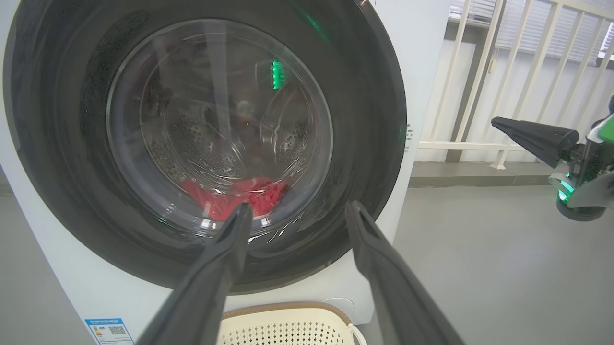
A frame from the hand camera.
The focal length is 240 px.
* **farthest of the white railing seen at (480,72) and the door seen at (298,207):** white railing
* **the spot at pixel (426,50) observed depth (centimeters):** 31.3
* **distant one of the spot at pixel (526,273), the spot at pixel (423,209):** spot at pixel (423,209)
* **depth reading for the spot at pixel (92,235) (centimeters):** 30.3
* **the spot at pixel (365,111) camera depth (centimeters):** 29.8
* **the spot at pixel (265,72) z distance from camera (centimeters):** 31.6
